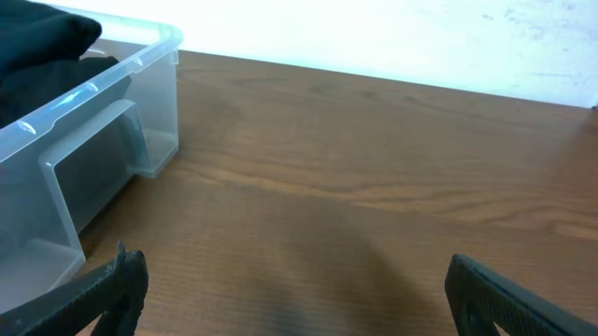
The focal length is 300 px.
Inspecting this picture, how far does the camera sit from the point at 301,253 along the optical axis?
276 mm

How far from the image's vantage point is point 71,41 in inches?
10.60

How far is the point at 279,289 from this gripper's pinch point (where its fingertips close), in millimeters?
167

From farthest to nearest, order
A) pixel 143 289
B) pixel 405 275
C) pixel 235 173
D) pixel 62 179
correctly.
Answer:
1. pixel 235 173
2. pixel 405 275
3. pixel 62 179
4. pixel 143 289

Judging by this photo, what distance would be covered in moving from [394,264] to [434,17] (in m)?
0.456

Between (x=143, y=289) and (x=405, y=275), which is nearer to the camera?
(x=143, y=289)

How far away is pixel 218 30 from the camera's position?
57.3cm

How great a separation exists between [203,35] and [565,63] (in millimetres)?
679

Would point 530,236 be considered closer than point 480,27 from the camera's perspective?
Yes

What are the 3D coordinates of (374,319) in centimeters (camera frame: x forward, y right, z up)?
(23.6, 6.1, -12.0)

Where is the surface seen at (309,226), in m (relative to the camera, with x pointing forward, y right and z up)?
(0.300, 0.013, -0.059)

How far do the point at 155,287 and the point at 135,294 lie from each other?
6.81 inches

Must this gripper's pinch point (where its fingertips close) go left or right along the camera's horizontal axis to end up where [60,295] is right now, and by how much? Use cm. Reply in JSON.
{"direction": "left", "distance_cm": 5.1}

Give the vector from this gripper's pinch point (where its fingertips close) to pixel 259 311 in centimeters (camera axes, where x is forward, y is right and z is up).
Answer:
(13.8, -2.8, -7.7)

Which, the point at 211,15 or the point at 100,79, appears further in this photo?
the point at 211,15

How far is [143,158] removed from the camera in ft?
1.027

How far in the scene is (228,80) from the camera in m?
0.516

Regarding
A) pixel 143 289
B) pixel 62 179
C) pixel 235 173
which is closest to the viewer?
pixel 143 289

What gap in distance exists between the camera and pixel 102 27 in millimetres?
304

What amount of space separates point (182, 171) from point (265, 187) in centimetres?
9.6

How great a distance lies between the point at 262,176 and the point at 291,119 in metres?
0.131

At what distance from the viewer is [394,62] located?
58.0 centimetres

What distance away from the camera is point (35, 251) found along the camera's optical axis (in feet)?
0.696

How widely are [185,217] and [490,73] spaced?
60.1cm

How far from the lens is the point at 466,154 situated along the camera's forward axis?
0.418m

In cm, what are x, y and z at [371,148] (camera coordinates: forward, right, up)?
(40.7, 10.1, 2.4)

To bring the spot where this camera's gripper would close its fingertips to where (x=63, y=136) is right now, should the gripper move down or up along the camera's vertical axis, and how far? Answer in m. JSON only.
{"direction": "up", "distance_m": 0.055}
